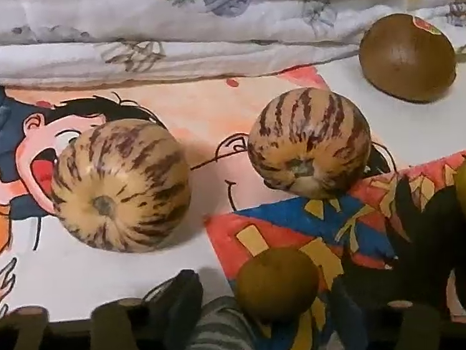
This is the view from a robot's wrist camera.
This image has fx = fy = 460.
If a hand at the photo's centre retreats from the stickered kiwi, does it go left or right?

Left.

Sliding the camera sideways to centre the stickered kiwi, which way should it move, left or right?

Right.

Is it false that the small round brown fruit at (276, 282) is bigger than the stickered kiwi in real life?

Yes.

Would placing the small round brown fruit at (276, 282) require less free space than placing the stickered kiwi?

Yes.

